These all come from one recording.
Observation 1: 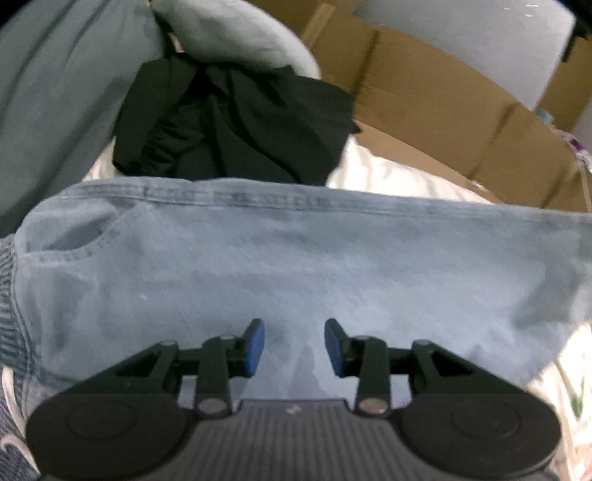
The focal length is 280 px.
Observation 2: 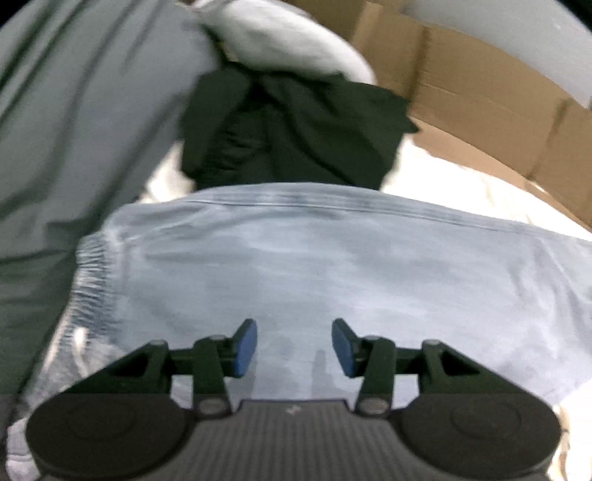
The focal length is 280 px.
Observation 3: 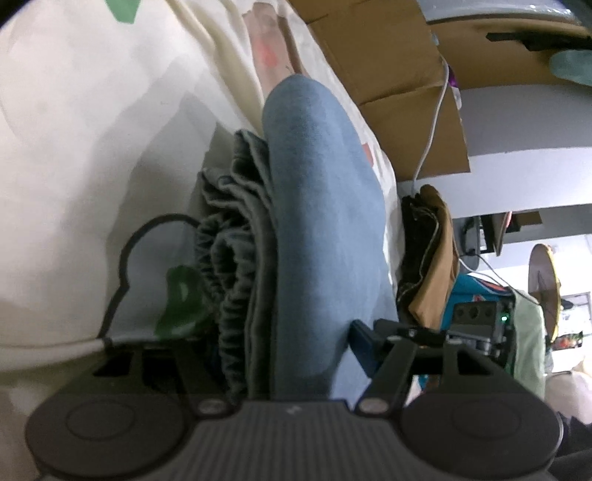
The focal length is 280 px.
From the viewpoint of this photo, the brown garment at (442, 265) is 502 mm away.
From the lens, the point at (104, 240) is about 93 mm away.
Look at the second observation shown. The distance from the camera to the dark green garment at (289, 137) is 265 mm.
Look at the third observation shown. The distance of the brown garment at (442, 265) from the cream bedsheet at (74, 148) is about 577 mm.
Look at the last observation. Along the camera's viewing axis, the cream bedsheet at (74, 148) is 80 mm out.
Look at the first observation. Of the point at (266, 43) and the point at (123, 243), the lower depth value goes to the point at (123, 243).
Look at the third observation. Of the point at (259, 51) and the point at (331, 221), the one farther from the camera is the point at (259, 51).
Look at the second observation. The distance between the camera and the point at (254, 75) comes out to 279 mm.
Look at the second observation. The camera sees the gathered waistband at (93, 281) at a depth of 225 mm.
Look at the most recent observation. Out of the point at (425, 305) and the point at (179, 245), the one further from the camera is the point at (425, 305).
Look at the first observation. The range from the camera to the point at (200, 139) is 234 mm.
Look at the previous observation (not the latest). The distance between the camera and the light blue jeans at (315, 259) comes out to 240 mm.
